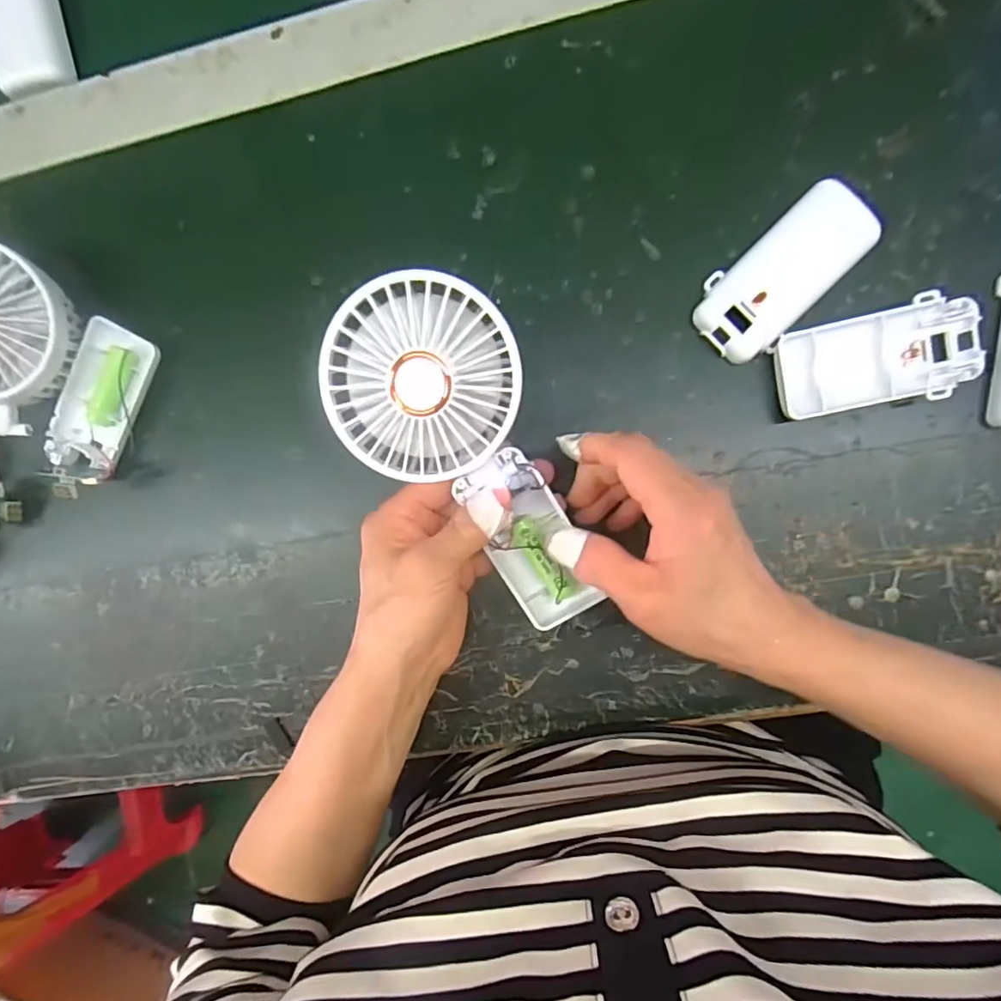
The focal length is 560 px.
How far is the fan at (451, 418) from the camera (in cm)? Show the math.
Edge pixels: (414, 269), (540, 630)
Actual span ≈ 18.4 cm
Span in the image = √((540 - 414)² + (630 - 269)²) = 382 px
Depth = focal length · actual span / span in the image = 560 · 18.4 / 382 = 27.0 cm
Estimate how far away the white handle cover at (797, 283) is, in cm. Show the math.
Edge pixels: (709, 342), (859, 196)
Actual span ≈ 11.0 cm
Span in the image = √((859 - 709)² + (342 - 196)²) = 209 px
Depth = focal length · actual span / span in the image = 560 · 11.0 / 209 = 29.5 cm
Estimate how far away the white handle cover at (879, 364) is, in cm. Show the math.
Edge pixels: (774, 369), (980, 338)
Actual span ≈ 10.9 cm
Span in the image = √((980 - 774)² + (369 - 338)²) = 208 px
Depth = focal length · actual span / span in the image = 560 · 10.9 / 208 = 29.3 cm
